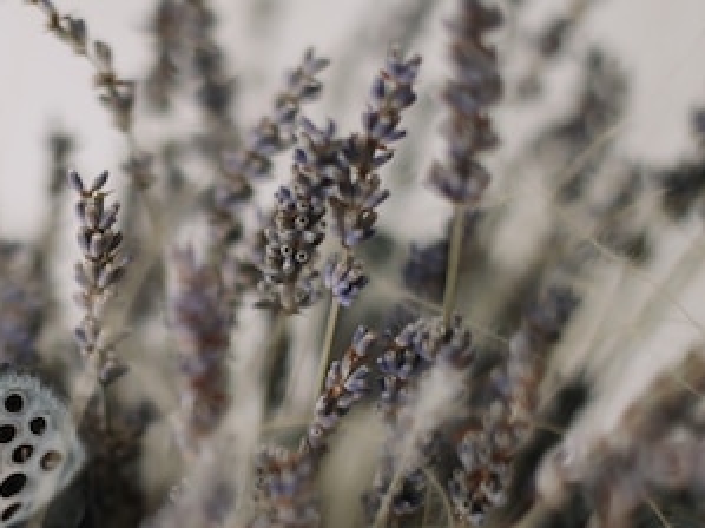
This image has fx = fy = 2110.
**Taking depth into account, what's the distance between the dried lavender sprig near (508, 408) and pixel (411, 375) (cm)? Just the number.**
2.5

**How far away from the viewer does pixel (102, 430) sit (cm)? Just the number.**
57.5

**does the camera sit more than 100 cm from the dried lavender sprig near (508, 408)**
No.

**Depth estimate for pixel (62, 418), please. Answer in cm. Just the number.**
51.9

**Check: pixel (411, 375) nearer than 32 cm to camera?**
No.

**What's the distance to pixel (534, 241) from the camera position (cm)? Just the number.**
57.8

